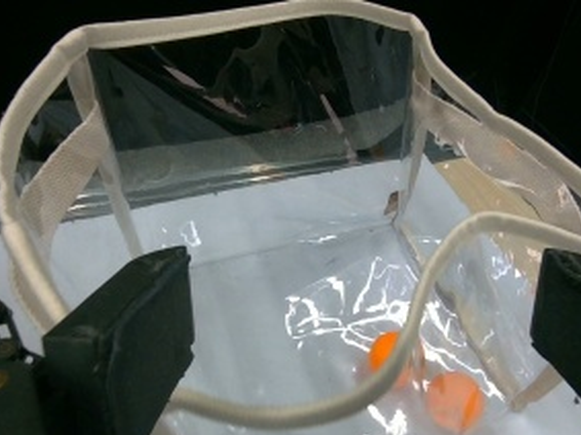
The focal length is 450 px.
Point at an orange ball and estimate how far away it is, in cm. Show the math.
Location: (454, 394)
Edges: (435, 420), (472, 382)
Apparent span = sqrt((472 - 435)^2 + (420 - 382)^2) = 53 px
True span ≈ 4.0 cm
Depth = focal length * true span / apparent span = 450 * 4.0 / 53 = 34.0 cm
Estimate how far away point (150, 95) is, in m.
0.266
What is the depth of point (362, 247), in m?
0.420
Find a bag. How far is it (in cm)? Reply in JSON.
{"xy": [267, 183], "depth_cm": 45.6}
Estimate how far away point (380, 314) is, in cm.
37.7
